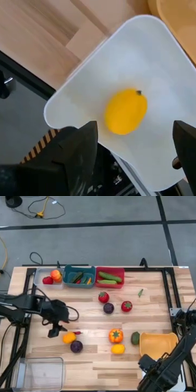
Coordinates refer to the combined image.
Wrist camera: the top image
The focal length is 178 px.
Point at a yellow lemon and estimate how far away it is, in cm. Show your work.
Location: (126, 111)
Edges: (113, 133), (136, 90)
Size in the image = sqrt((136 - 113)^2 + (133 - 90)^2) = 49 px
Actual size: about 6.4 cm
Distance from the camera = focal length * actual size / size in the image = 178 * 6.4 / 49 = 23.2 cm
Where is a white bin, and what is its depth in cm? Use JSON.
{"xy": [177, 98], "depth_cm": 26.7}
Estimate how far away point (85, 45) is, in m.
0.221
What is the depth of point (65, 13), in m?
0.201
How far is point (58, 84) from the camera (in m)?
0.240
